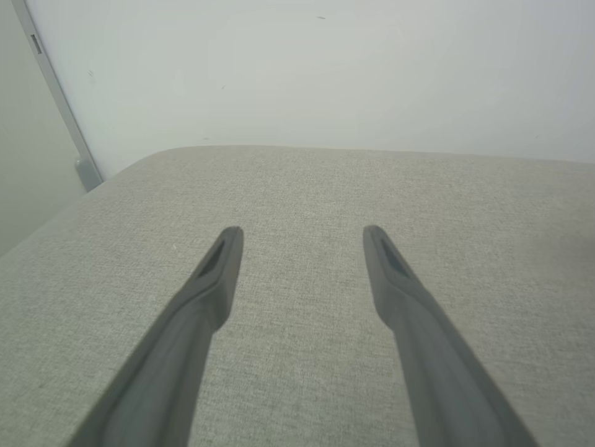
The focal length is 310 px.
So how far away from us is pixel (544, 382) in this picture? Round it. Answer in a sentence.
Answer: I'd estimate 16 centimetres.
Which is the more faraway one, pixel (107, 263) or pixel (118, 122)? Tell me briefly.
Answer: Probably pixel (118, 122).
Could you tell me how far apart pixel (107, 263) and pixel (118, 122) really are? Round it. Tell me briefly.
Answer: approx 59 centimetres
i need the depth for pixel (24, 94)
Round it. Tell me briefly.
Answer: Somewhere near 62 centimetres.
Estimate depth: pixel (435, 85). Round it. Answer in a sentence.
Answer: Pixel (435, 85) sits about 53 centimetres away.
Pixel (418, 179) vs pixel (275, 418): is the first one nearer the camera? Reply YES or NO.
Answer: NO
